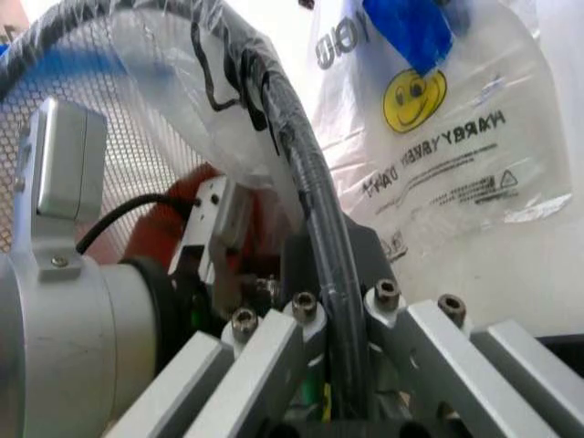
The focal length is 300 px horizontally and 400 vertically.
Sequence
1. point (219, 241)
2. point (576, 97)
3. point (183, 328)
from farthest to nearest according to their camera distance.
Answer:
point (576, 97), point (219, 241), point (183, 328)

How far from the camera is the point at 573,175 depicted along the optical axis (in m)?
0.354

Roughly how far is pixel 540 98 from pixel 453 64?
0.329ft

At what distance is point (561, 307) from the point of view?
39.6cm

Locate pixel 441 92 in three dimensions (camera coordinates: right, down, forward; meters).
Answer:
(0.202, -0.128, 0.390)

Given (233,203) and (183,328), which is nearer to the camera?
(183,328)

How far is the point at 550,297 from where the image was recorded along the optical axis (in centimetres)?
39.8

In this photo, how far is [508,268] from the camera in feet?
1.352

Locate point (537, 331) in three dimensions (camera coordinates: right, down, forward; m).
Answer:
(0.356, 0.118, 0.417)

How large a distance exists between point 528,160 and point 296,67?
0.332 metres

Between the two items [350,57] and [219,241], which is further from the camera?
[350,57]

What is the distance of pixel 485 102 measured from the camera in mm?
372

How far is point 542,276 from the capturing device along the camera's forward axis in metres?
0.396

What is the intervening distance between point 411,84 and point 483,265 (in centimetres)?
22.3

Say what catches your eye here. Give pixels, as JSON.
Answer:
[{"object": "bag", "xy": [183, 55]}]

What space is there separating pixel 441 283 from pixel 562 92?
9.22 inches

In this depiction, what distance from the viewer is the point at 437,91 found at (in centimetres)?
39.0

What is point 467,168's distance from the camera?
40.2 cm
